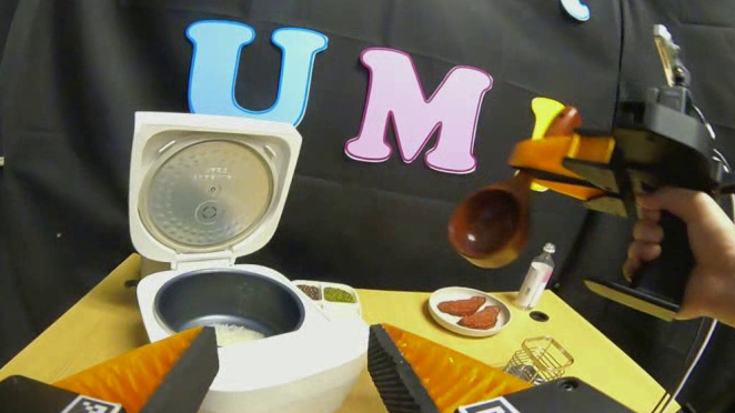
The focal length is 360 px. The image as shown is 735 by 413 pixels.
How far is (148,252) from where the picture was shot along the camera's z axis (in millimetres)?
450

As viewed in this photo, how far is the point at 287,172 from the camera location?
51.7 centimetres

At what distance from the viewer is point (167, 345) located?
0.119 m

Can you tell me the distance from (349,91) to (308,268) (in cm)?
50.1

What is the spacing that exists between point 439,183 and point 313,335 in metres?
0.608

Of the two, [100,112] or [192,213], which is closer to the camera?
[192,213]

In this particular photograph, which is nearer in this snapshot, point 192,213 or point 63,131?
point 192,213

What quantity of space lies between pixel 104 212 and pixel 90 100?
326mm

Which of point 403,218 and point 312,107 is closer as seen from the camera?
point 312,107

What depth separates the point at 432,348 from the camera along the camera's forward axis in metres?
0.136

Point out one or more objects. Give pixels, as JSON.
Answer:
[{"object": "brown wooden spoon", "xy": [493, 221]}, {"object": "white rice cooker", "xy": [257, 339]}]

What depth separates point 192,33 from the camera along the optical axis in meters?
0.637

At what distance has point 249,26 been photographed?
0.670m

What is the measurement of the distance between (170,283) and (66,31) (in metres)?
0.753

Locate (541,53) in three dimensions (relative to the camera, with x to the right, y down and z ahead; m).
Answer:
(0.521, -0.457, 0.837)

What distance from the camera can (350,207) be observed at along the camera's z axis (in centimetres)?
85.6

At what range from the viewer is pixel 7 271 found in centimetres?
59.1

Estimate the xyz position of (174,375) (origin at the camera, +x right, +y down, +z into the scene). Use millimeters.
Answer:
(-63, 71, 99)
